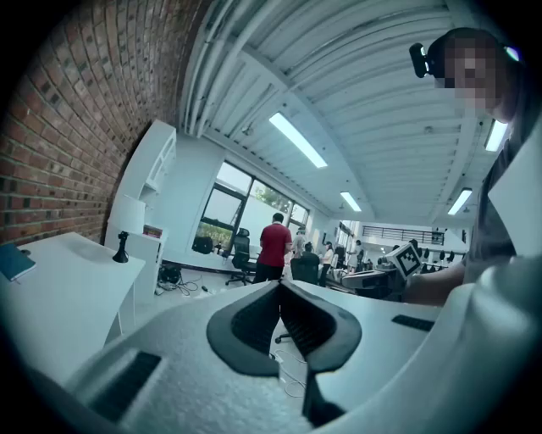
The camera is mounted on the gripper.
Q: Which is at a greater distance from the camera, the spot at pixel (355, 169) or the spot at pixel (387, 288)?
A: the spot at pixel (355, 169)
Q: Which is at a greater distance from the camera, the spot at pixel (218, 145) or the spot at pixel (248, 171)?
A: the spot at pixel (248, 171)
Q: Which is at a greater distance from the camera, the spot at pixel (335, 186) or the spot at pixel (351, 173)?
A: the spot at pixel (335, 186)
Q: Let me know whether the spot at pixel (389, 242) is farther from the camera than 6 m.
A: nope
